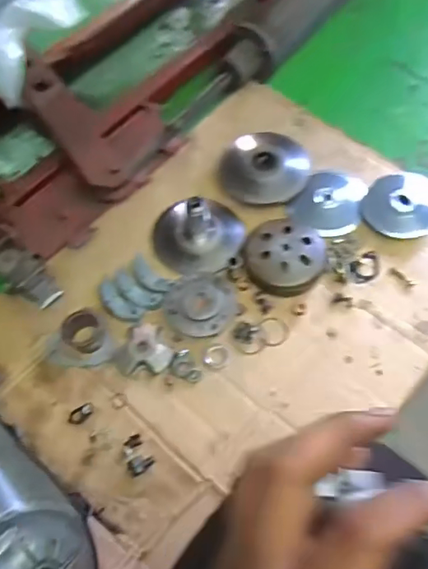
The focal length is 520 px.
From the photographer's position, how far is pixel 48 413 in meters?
0.746

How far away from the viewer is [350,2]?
3.991 ft

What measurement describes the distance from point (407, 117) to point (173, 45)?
507mm

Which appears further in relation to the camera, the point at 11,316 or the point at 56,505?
the point at 11,316

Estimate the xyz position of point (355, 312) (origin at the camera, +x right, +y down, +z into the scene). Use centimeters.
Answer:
(22.1, 4.4, 81.3)

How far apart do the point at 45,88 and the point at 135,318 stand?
18.69 inches

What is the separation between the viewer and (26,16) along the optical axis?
352 mm

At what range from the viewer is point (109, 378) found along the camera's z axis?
769mm

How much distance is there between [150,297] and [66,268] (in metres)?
0.160

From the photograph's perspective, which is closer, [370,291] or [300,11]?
[370,291]

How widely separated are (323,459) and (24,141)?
106.3 centimetres

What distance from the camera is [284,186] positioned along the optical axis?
91.6 centimetres

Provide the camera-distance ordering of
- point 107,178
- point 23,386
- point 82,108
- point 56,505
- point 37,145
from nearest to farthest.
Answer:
point 56,505 < point 23,386 < point 107,178 < point 82,108 < point 37,145

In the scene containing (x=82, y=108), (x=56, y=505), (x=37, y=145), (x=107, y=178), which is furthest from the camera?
(x=37, y=145)

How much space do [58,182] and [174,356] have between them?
0.373 m

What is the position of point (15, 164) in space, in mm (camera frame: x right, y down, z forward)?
(-392, -233, 1042)

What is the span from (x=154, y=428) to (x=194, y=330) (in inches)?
6.17

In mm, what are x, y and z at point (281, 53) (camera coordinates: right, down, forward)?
(125, -422, 994)

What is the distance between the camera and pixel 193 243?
2.931 ft

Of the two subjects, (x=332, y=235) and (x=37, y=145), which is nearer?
(x=332, y=235)

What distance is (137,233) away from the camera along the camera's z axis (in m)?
0.897

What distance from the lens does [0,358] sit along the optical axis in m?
0.804

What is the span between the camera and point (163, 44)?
114.1 centimetres
